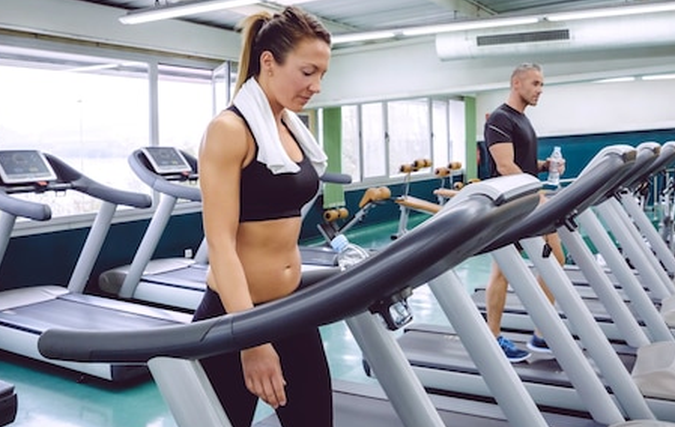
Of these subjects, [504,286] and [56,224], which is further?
[56,224]

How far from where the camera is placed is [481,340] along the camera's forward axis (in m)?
1.62

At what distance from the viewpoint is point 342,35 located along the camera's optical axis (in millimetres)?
6663

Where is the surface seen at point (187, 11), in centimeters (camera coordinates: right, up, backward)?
(-129, 174, -534)

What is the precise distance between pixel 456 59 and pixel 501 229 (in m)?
6.41

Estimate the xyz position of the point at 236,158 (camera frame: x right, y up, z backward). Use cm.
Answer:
(-23, 13, -146)

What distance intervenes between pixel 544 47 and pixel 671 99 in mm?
4751

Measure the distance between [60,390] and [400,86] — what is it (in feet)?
18.5

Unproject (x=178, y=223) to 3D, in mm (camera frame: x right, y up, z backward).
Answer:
(-1757, -105, -6949)

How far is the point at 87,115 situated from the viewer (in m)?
6.67

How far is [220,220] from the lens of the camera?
1440 mm

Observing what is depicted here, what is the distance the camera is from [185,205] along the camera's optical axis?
23.1ft

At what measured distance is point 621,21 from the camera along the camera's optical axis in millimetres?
6340

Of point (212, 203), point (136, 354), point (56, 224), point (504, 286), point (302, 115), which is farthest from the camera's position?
point (302, 115)

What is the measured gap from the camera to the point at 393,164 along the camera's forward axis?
1155 centimetres

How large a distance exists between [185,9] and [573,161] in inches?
321

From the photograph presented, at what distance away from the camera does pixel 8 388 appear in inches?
113

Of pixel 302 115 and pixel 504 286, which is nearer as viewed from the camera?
pixel 504 286

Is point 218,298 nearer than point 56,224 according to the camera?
Yes

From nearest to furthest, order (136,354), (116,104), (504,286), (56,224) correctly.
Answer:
(136,354) < (504,286) < (56,224) < (116,104)

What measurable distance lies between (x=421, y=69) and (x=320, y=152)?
21.1ft

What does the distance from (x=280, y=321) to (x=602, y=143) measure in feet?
36.1

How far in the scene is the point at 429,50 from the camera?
25.5 ft
